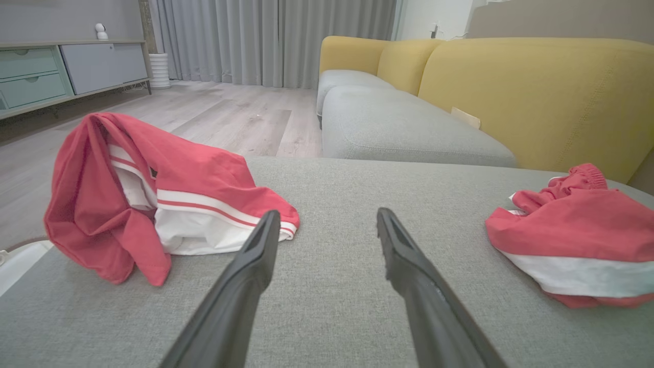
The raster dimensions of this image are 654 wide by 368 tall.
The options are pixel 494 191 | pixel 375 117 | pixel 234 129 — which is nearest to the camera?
pixel 494 191

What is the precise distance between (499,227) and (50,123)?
2.54 meters

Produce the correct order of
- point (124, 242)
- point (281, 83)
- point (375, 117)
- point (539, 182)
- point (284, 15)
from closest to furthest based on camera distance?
point (124, 242), point (539, 182), point (375, 117), point (284, 15), point (281, 83)

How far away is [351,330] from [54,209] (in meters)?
0.26

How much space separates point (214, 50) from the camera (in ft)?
11.05

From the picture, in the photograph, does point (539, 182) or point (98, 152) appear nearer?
point (98, 152)

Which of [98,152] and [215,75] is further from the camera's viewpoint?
[215,75]

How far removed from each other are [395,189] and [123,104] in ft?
9.01

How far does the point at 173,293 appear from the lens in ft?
0.70

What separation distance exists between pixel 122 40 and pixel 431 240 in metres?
2.95

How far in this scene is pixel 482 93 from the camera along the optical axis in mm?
998

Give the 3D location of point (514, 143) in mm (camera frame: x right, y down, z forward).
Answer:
(628, -173, 818)

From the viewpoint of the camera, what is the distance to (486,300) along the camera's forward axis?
22.7 cm

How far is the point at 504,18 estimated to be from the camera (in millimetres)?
1307

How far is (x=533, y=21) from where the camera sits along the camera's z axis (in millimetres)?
1113

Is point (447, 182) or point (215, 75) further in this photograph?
point (215, 75)

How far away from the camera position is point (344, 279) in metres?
0.24

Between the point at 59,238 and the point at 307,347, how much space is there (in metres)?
0.22

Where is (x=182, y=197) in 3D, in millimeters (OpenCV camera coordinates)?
(-133, 2, 227)

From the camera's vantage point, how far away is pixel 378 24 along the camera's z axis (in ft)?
10.92

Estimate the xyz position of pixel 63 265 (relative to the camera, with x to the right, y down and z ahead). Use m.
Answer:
(-0.264, 0.071, 0.236)

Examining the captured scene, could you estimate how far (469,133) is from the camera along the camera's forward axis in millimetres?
830

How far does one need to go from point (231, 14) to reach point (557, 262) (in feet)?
13.34
